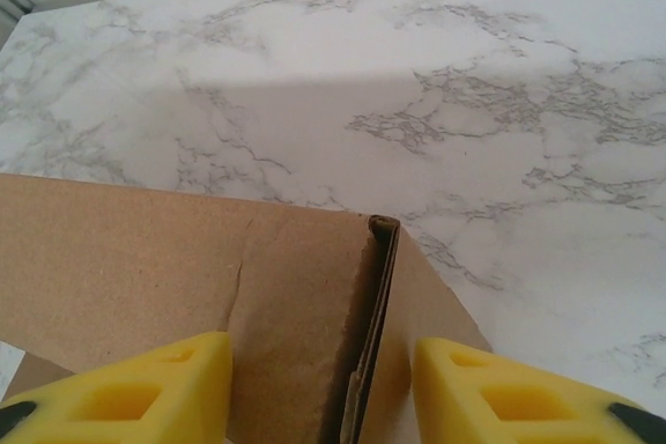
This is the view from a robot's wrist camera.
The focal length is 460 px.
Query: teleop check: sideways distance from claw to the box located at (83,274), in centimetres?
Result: 6.2 centimetres left
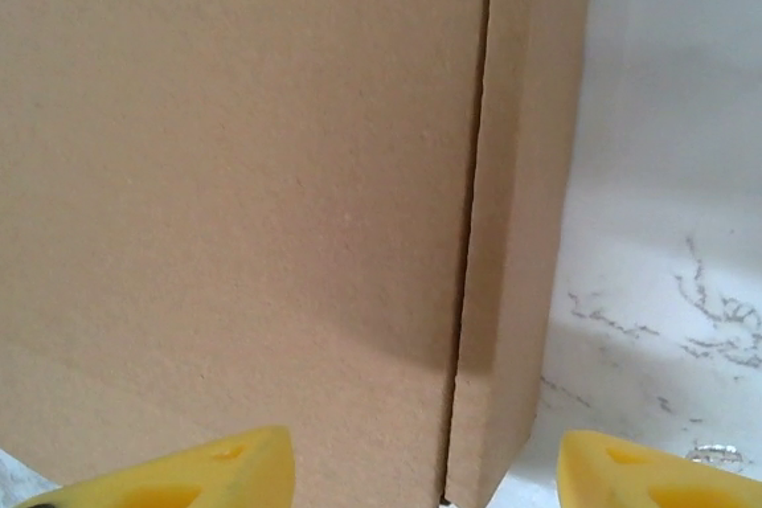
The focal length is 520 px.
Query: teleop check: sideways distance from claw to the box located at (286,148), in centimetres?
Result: 3.3 centimetres left
